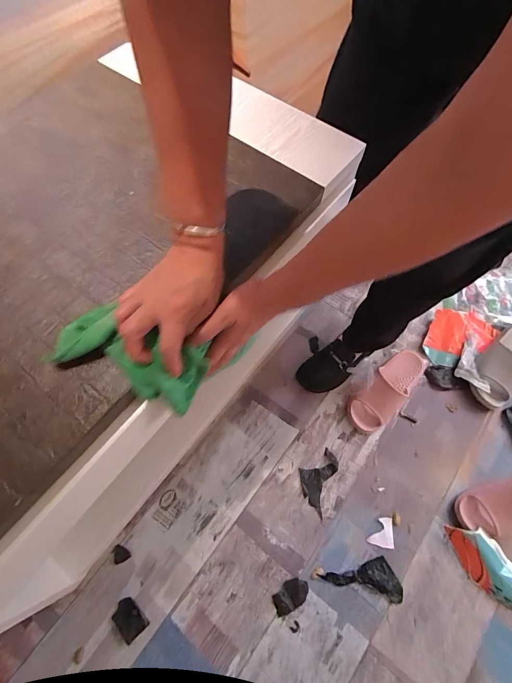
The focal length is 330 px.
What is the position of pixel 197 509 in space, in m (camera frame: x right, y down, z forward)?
(-0.129, 0.372, 0.740)

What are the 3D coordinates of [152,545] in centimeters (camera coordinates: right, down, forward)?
(-21.9, 43.3, 71.0)

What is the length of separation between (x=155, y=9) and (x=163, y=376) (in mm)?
313

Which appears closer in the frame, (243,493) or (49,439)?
(49,439)

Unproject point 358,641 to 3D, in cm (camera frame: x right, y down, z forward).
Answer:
(19.4, 56.9, 63.6)

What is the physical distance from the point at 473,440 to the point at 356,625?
47.1 centimetres

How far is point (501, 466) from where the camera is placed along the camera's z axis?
29.52 inches

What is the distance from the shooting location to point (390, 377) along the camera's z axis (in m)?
0.825

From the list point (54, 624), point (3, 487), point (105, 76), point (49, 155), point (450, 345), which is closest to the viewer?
point (3, 487)

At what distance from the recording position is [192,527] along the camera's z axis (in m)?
0.726

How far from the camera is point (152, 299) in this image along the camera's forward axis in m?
0.346

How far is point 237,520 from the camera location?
0.727 metres

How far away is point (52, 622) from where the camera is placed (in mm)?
657

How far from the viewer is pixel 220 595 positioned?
671 millimetres

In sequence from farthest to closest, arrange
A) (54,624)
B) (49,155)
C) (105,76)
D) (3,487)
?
1. (54,624)
2. (105,76)
3. (49,155)
4. (3,487)

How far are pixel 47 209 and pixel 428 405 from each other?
2.877ft

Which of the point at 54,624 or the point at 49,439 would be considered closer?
the point at 49,439

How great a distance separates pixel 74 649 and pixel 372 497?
65.4 cm

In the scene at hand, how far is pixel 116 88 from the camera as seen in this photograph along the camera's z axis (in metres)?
0.588

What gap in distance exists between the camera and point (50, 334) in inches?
15.45

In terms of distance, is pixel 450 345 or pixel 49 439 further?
pixel 450 345

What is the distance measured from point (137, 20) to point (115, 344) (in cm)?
28.4

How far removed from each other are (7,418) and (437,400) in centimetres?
87.0
